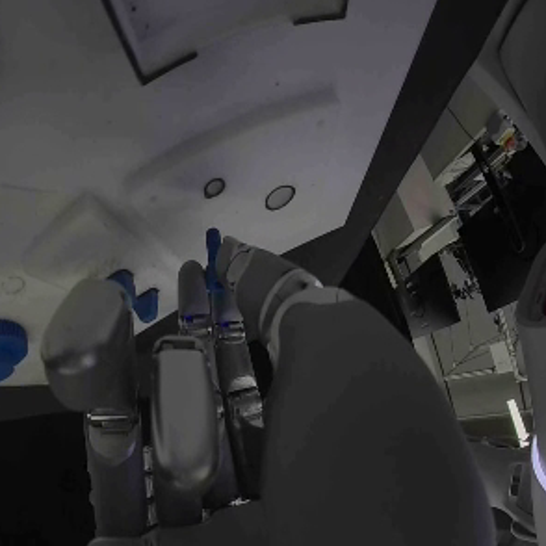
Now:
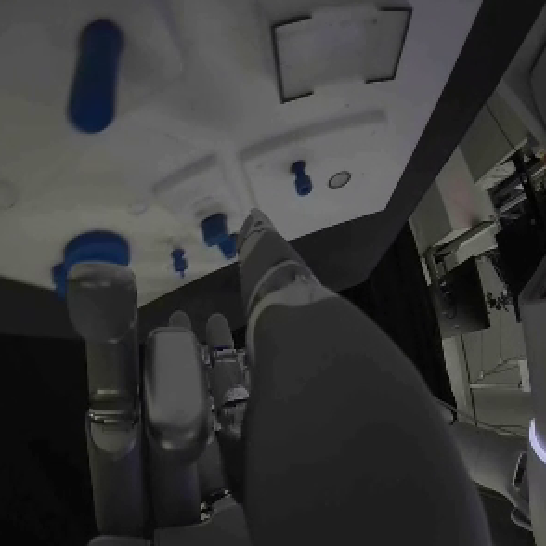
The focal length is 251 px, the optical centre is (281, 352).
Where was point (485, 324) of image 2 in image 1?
[455, 318]
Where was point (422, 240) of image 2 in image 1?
[384, 245]
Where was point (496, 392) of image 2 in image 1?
[470, 380]
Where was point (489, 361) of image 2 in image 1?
[460, 351]
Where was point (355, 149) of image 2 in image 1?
[297, 150]
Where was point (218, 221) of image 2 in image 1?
[125, 279]
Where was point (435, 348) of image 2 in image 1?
[412, 348]
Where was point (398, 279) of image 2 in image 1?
[363, 288]
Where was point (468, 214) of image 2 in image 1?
[429, 212]
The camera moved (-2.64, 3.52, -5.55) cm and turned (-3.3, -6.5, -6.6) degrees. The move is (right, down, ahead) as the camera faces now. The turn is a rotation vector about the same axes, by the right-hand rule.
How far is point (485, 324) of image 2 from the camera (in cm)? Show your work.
Same point in image 1: (455, 318)
Lens distortion: too large to triangulate
Estimated depth ≈ 115.3 cm
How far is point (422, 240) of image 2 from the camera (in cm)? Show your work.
Same point in image 1: (384, 245)
Lens distortion: too large to triangulate
Estimated depth ≈ 124.9 cm
